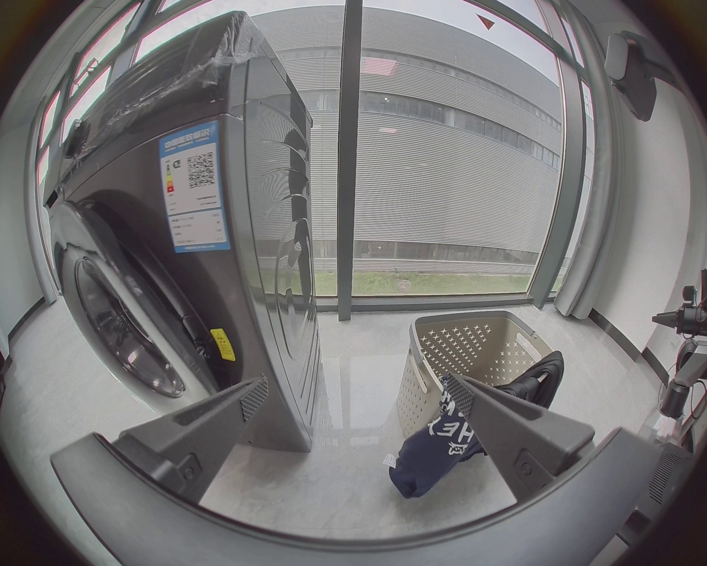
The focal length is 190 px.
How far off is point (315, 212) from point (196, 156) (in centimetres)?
79.1

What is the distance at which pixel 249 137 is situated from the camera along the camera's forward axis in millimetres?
137

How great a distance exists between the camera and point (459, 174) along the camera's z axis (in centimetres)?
83.3

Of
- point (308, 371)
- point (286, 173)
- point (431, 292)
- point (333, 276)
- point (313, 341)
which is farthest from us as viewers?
point (431, 292)

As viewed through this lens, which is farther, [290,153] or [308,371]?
[308,371]

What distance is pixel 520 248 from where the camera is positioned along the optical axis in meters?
1.053

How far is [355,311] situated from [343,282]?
250mm

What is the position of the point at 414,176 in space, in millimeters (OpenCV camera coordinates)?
(300, -520, 838)

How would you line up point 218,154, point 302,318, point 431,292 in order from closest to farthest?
point 218,154, point 302,318, point 431,292

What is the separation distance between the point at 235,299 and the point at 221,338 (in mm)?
68

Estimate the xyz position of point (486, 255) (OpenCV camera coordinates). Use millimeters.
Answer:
(850, -171, 1065)

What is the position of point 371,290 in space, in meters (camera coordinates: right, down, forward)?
(0.111, 0.046, 1.126)

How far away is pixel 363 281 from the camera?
3.592 feet

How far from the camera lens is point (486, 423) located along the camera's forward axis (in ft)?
0.193

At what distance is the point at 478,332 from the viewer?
53.1 cm

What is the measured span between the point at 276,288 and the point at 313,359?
0.374 metres

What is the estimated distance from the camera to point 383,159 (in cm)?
79.6

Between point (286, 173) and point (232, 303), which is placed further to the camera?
point (286, 173)

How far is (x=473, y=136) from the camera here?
0.734 metres

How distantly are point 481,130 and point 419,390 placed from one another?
121.3 centimetres

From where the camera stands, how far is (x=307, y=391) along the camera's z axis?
0.442 m

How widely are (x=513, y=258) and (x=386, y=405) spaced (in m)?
1.266

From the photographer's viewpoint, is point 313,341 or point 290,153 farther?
point 313,341
